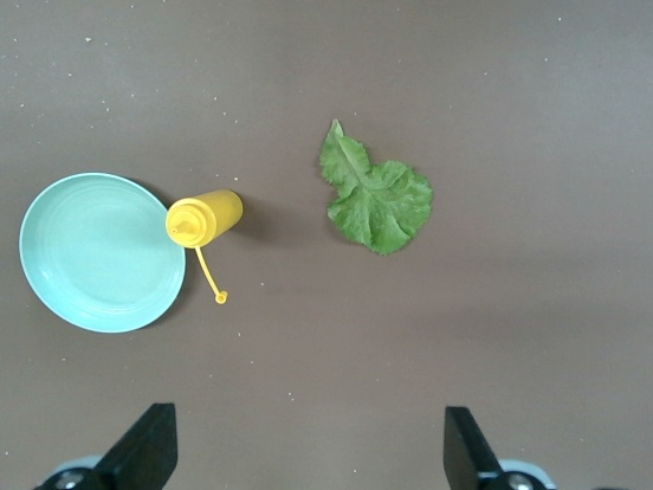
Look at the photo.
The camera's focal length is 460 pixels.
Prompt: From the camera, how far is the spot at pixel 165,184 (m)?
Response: about 0.568 m

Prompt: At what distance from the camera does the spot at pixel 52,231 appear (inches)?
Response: about 22.5 in

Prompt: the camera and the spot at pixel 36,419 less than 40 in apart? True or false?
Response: true

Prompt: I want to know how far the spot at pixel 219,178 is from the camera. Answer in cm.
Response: about 56.5 cm

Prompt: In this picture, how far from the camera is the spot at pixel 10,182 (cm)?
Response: about 57.2 cm

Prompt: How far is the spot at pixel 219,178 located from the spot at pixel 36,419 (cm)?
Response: about 42.6 cm

